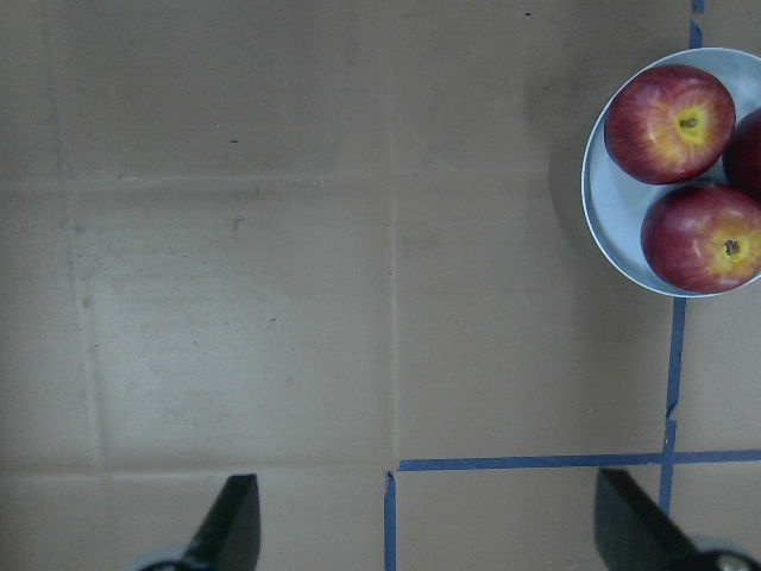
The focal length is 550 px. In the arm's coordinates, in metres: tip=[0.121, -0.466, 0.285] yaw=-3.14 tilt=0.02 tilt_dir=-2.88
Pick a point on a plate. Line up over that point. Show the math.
Plate: pixel (616, 201)
Spot straight below the gripper: (395, 324)
Offset right in the image ~ 0.171 m
Offset up in the image ~ 0.093 m
Image right, in the arm's axes = (cos(yaw), sin(yaw)) = (cos(-3.14), sin(-3.14)) = (-1.000, -0.002)
Image up, in the arm's axes = (-sin(yaw), cos(yaw)) = (0.002, -1.000)
Move = offset right * image right + offset up * image up = 0.171 * (-1.000, -0.002) + 0.093 * (0.002, -1.000) = (-0.171, -0.093) m
Goal = tip + move = (0.121, -0.466) + (-0.171, -0.093) = (-0.050, -0.559) m
Length of the move = sqrt((-0.171)**2 + (-0.093)**2) = 0.195 m
Lined up before moving (within 0.02 m)? 0.195 >= 0.02, so no
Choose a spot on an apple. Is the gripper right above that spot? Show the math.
Apple: pixel (670, 119)
Spot straight below the gripper: (395, 324)
Offset right in the image ~ 0.177 m
Offset up in the image ~ 0.142 m
Image right, in the arm's axes = (cos(yaw), sin(yaw)) = (cos(-3.14), sin(-3.14)) = (-1.000, -0.002)
Image up, in the arm's axes = (-sin(yaw), cos(yaw)) = (0.002, -1.000)
Move = offset right * image right + offset up * image up = 0.177 * (-1.000, -0.002) + 0.142 * (0.002, -1.000) = (-0.177, -0.142) m
Goal = tip + move = (0.121, -0.466) + (-0.177, -0.142) = (-0.056, -0.608) m
Length of the move = sqrt((-0.177)**2 + (-0.142)**2) = 0.227 m
Lined up (within 0.02 m)? 0.227 >= 0.02, so no
